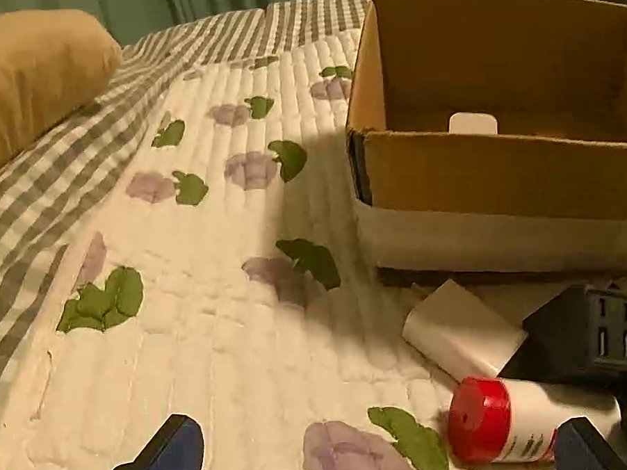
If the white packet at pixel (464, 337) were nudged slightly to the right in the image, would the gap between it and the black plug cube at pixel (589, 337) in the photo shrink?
yes
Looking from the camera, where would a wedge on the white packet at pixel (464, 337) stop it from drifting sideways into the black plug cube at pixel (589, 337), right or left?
right
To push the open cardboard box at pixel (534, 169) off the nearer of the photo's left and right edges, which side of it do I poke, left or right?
left
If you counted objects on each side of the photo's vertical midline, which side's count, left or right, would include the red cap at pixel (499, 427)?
right
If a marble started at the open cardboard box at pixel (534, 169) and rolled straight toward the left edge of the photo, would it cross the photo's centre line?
yes
